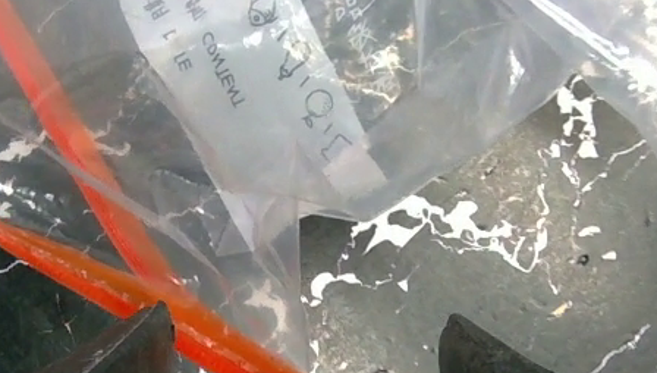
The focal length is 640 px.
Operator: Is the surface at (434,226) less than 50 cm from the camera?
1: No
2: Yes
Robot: 2
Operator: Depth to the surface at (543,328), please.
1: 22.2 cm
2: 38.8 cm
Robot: 1
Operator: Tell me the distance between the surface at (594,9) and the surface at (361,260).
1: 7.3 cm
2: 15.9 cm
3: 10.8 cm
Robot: 3
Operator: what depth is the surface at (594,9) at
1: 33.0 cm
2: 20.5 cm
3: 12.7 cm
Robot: 2
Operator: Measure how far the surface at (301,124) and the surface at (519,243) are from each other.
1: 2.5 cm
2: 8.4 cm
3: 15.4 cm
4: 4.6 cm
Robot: 2
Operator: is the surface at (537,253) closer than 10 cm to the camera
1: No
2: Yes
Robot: 1
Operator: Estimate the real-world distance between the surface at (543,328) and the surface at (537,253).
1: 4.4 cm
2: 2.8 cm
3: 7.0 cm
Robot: 2
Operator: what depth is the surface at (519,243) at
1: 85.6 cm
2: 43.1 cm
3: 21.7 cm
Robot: 3
